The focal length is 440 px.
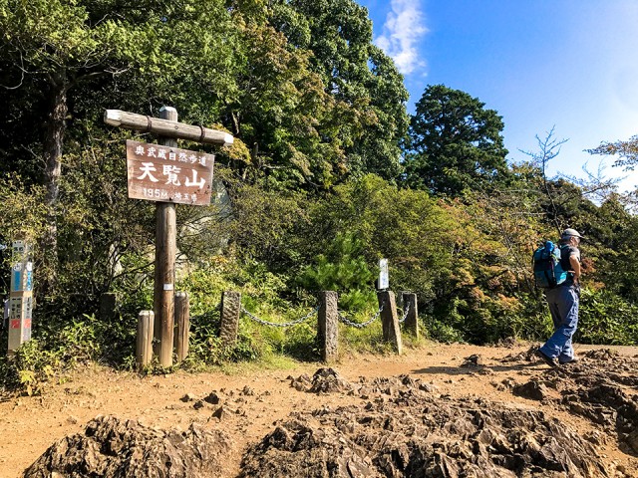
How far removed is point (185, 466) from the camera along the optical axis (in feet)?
9.07

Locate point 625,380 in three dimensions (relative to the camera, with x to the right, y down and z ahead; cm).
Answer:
(327, 152, 475)

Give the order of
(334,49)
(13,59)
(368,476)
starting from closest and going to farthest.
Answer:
(368,476) < (13,59) < (334,49)

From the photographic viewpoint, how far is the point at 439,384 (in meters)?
5.14

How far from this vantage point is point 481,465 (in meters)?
2.53

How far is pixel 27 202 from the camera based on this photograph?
5547 mm

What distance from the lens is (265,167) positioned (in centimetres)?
1494

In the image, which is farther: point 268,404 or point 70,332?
point 70,332

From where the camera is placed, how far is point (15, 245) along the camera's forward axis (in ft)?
17.2

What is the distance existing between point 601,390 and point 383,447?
8.92ft

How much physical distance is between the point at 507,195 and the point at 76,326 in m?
10.8

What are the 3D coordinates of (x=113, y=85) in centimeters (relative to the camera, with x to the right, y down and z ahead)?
(-433, -324, 936)

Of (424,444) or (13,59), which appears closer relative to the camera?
(424,444)

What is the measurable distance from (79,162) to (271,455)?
5321 millimetres

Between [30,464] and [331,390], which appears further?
[331,390]

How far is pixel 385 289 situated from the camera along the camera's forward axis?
854cm

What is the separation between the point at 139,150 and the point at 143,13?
4100 millimetres

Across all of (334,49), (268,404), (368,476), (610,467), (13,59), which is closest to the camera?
(368,476)

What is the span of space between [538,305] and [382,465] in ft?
31.9

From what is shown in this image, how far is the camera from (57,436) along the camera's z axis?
3.81 meters

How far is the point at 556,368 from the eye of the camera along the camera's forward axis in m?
5.33

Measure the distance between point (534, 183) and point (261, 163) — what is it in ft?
26.6

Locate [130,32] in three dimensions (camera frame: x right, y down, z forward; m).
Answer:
(-3.03, -3.32, 7.14)
